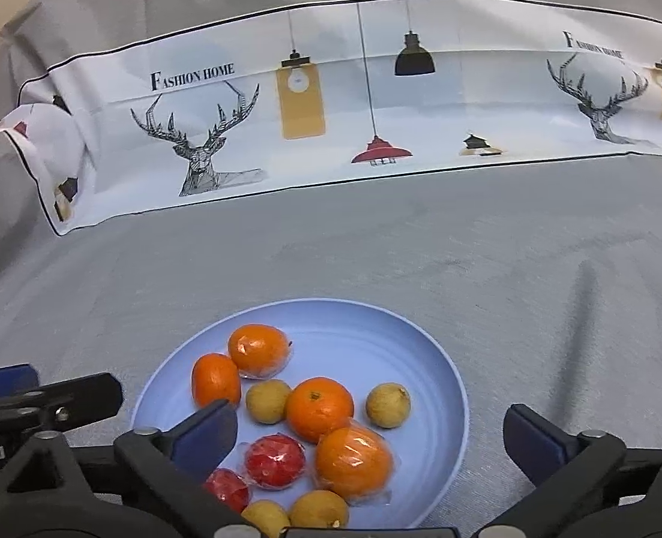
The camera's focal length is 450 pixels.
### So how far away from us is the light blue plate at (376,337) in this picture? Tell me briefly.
From the lens, the light blue plate at (376,337) is about 0.301 m away.

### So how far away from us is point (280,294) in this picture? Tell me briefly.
From the lens, point (280,294) is about 0.379 m away.

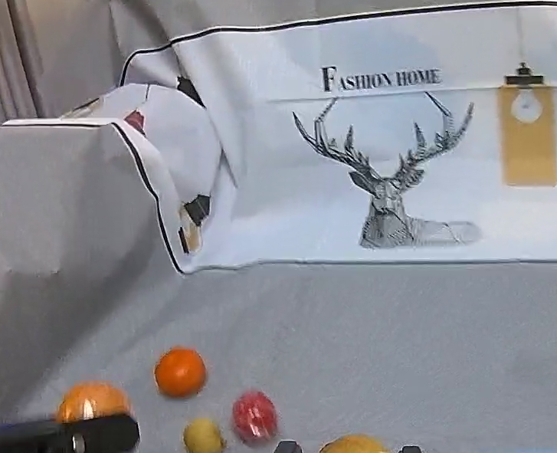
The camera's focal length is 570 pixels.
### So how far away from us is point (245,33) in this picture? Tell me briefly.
From the lens, point (245,33) is about 0.635 m away.

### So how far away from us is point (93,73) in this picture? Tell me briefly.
From the lens, point (93,73) is about 0.779 m away.

